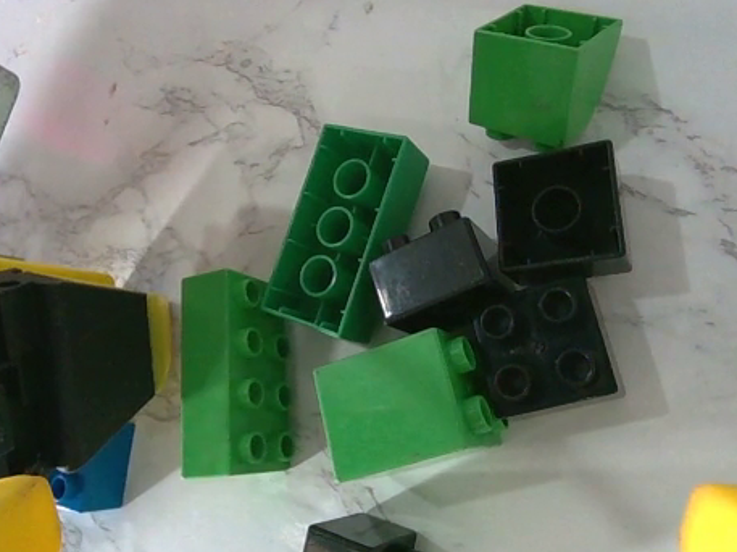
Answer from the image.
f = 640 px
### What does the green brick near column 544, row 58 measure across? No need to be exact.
Looks like 0.04 m.

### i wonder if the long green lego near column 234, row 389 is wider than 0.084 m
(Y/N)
N.

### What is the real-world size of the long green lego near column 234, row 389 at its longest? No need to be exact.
Roughly 0.06 m at its longest.

